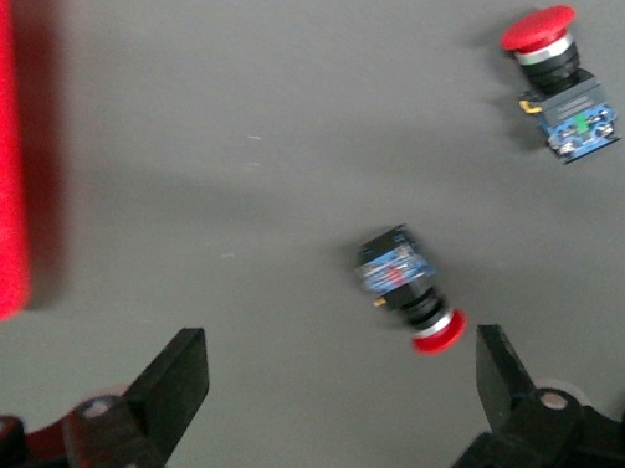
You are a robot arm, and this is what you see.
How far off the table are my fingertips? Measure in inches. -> roughly 5.9 inches
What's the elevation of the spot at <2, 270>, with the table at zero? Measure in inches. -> roughly 0.6 inches
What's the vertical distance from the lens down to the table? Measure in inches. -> roughly 11.1 inches
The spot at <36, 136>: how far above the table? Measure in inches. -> roughly 0.0 inches
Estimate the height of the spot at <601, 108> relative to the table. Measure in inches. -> roughly 1.1 inches
